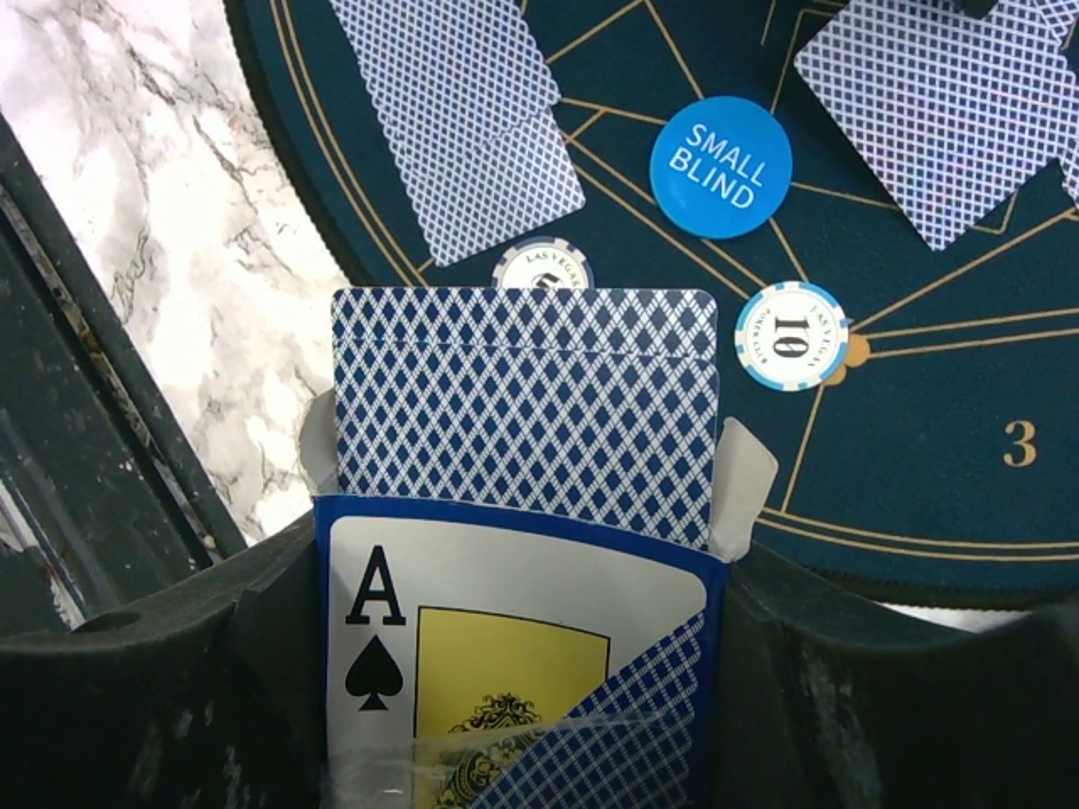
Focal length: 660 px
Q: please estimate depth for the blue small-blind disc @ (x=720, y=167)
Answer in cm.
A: roughly 23.7cm
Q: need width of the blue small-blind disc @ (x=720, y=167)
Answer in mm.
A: roughly 50mm
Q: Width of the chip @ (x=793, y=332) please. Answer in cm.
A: roughly 3.9cm
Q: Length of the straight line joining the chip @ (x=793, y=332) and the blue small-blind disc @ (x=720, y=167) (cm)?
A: roughly 6.5cm
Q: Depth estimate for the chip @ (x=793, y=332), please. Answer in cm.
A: roughly 24.1cm
